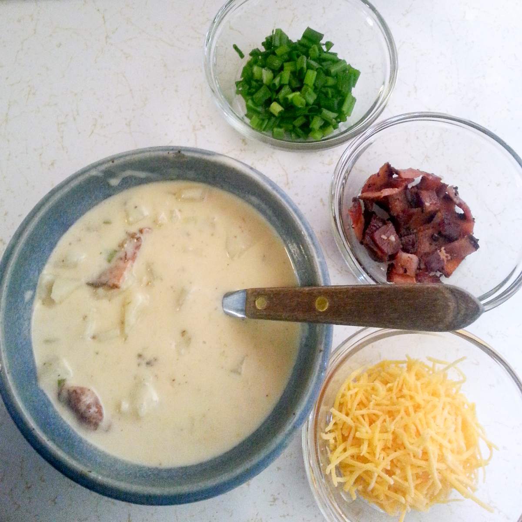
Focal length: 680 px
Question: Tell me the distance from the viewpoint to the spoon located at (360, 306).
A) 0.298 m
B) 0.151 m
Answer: A) 0.298 m

